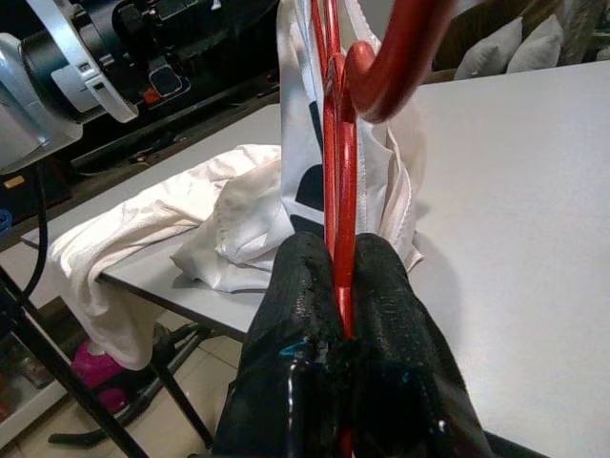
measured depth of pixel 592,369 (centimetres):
20
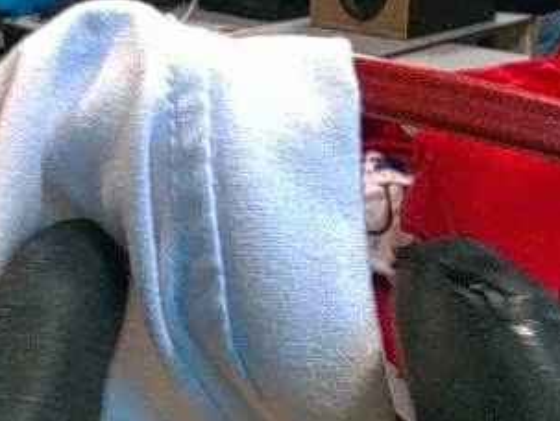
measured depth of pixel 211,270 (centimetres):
9
